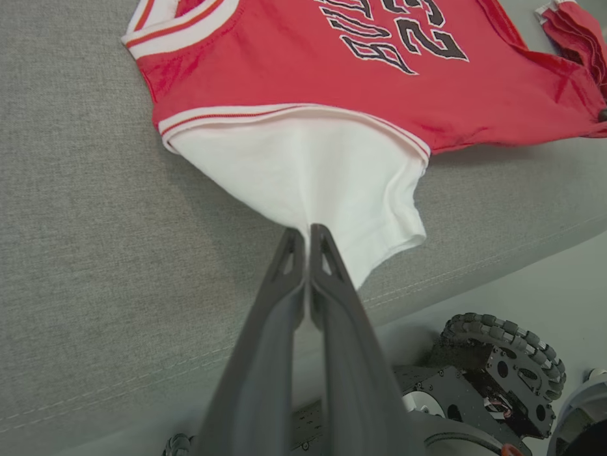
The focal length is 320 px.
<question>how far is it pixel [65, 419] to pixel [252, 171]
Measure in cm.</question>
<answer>15.2</answer>
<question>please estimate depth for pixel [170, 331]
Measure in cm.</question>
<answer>17.4</answer>
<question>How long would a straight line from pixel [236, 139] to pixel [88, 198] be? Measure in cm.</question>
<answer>8.5</answer>
